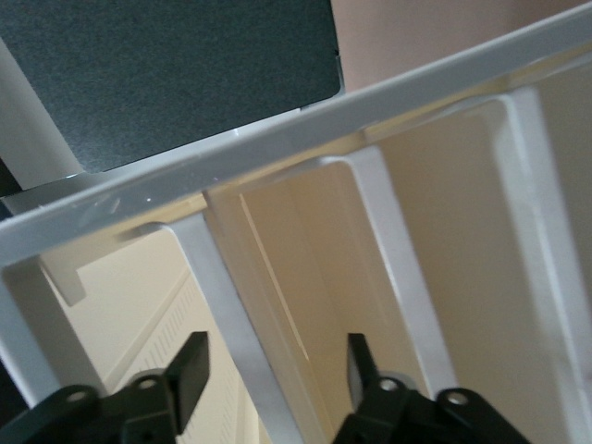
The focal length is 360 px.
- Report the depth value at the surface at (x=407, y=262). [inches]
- 5.5 inches
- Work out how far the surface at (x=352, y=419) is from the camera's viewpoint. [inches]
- 3.5 inches
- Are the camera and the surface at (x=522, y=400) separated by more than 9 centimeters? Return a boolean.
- true
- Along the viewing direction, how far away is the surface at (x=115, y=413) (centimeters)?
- 10.6 centimeters
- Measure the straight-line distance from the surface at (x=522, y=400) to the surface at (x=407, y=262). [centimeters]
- 13.6 centimeters
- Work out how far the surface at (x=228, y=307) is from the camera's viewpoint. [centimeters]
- 12.9 centimeters
